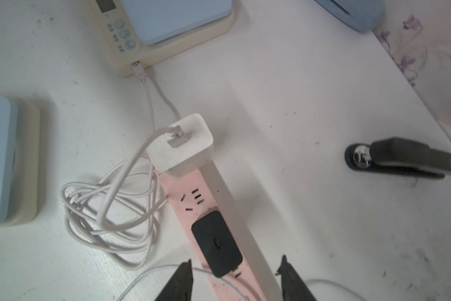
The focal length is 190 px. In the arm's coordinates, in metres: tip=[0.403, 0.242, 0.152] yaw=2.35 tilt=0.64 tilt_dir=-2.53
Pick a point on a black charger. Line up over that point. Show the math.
Black charger: pixel (215, 241)
Where the gripper would land: (224, 244)
Offset right in the image ≈ -0.007 m
Offset up in the image ≈ 0.003 m
Image right, in the arm's axes = (cos(yaw), sin(yaw)) = (cos(2.35), sin(2.35)) = (-0.703, 0.711)
Image up, in the arm's axes = (-sin(yaw), cos(yaw)) = (-0.711, -0.703)
Move = offset right × image right + offset up × image up = -0.007 × (-0.703, 0.711) + 0.003 × (-0.711, -0.703) = (0.003, -0.007) m
Goal = tip + move = (0.403, 0.242) + (0.003, -0.007) = (0.406, 0.235) m
Distance to move = √(0.003² + (-0.007)²) = 0.008 m
Lined up before moving (within 0.02 m)? 0.008 < 0.02, so yes
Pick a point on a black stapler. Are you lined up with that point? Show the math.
Black stapler: pixel (405, 159)
Where the gripper would land: (224, 244)
Offset right in the image ≈ 0.205 m
Offset up in the image ≈ 0.079 m
Image right, in the arm's axes = (cos(yaw), sin(yaw)) = (cos(2.35), sin(2.35)) = (-0.703, 0.711)
Image up, in the arm's axes = (-sin(yaw), cos(yaw)) = (-0.711, -0.703)
Move = offset right × image right + offset up × image up = 0.205 × (-0.703, 0.711) + 0.079 × (-0.711, -0.703) = (-0.200, 0.090) m
Goal = tip + move = (0.403, 0.242) + (-0.200, 0.090) = (0.203, 0.332) m
Distance to move = √((-0.200)² + 0.090²) = 0.219 m
Lined up (within 0.02 m)? 0.219 ≥ 0.02, so no
